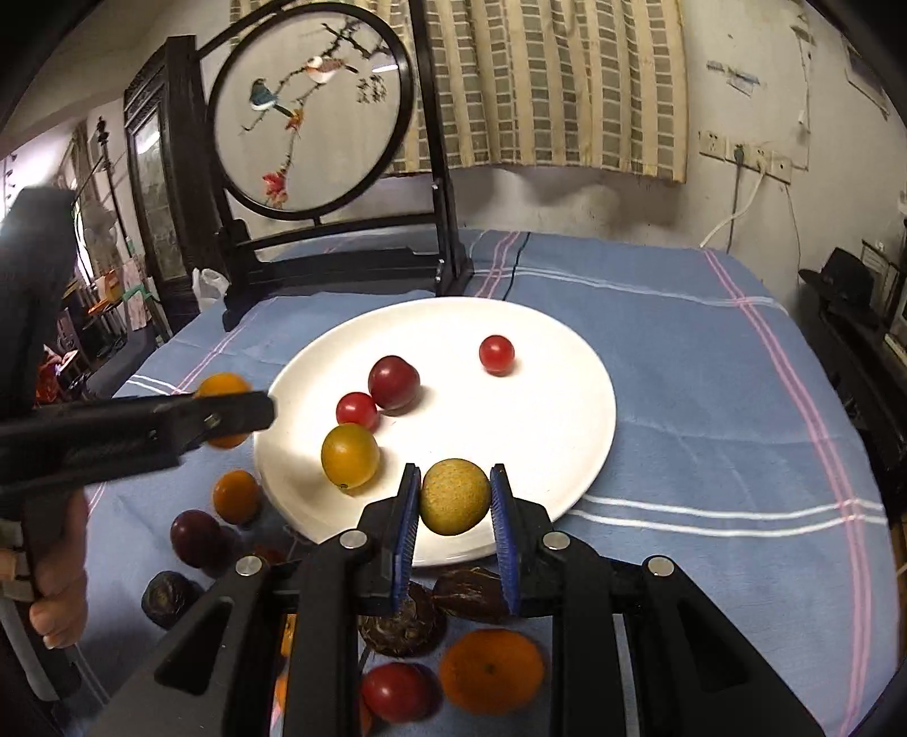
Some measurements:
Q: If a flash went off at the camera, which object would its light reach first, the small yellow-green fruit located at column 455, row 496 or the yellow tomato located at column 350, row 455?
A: The small yellow-green fruit
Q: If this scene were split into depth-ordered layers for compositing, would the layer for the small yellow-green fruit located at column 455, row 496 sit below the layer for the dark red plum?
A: No
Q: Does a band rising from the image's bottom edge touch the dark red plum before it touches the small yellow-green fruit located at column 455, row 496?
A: No
